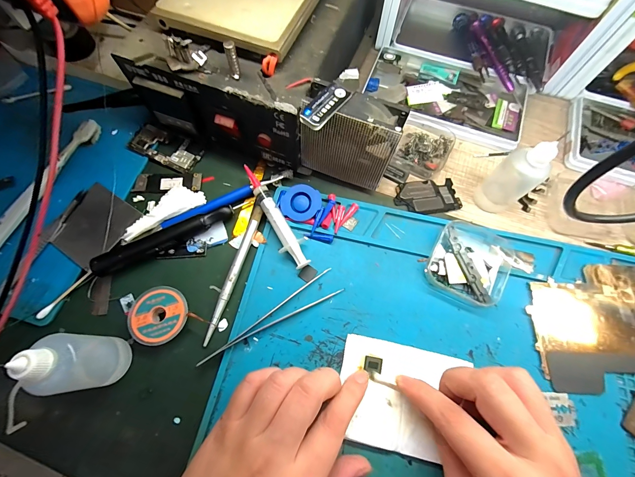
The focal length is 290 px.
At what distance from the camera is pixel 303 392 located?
0.18 meters

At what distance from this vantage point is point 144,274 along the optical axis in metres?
0.26

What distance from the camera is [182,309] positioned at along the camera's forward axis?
9.34 inches

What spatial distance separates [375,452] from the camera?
210 millimetres

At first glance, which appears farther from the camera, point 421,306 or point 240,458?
point 421,306

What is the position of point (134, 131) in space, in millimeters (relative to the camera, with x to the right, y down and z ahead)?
(-197, -114, 306)

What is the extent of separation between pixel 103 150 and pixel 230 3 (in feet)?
0.64

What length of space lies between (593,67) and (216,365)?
464 millimetres

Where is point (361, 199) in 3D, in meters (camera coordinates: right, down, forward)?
(0.044, -0.039, 0.289)

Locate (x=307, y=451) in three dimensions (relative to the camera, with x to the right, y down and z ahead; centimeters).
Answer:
(-0.6, 13.0, 17.6)

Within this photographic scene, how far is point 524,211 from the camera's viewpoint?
29.1 centimetres

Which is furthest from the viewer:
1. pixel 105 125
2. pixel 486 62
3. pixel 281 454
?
pixel 486 62

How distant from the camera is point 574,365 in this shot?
0.23 m

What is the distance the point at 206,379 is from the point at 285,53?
26.3cm

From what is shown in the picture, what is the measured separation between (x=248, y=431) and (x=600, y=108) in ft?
1.59

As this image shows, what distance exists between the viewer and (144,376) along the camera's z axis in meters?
0.23

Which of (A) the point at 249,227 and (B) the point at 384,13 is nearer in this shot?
(A) the point at 249,227

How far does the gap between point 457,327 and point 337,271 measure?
111mm

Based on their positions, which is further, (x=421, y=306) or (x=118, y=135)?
(x=118, y=135)

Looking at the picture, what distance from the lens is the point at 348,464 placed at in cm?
19.0

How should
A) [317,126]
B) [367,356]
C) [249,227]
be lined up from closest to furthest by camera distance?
1. [317,126]
2. [367,356]
3. [249,227]

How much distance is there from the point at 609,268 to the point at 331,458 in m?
0.28

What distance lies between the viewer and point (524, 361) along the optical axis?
0.23 metres
